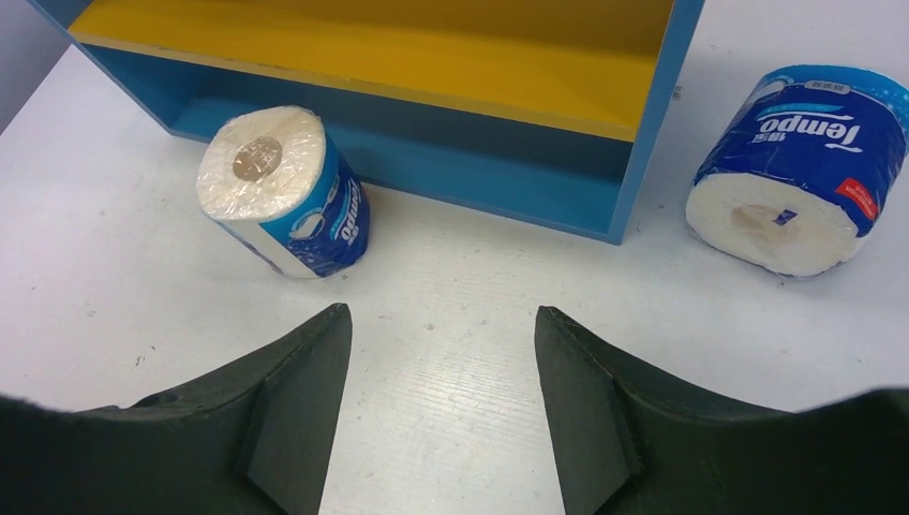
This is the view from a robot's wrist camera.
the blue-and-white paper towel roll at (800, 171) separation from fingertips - 25.9 centimetres.
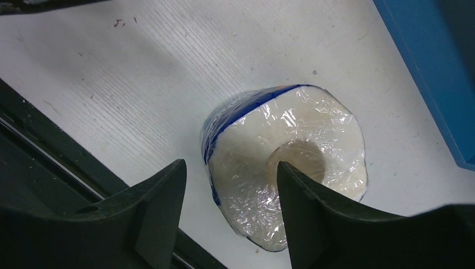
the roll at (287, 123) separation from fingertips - 4.2 centimetres.
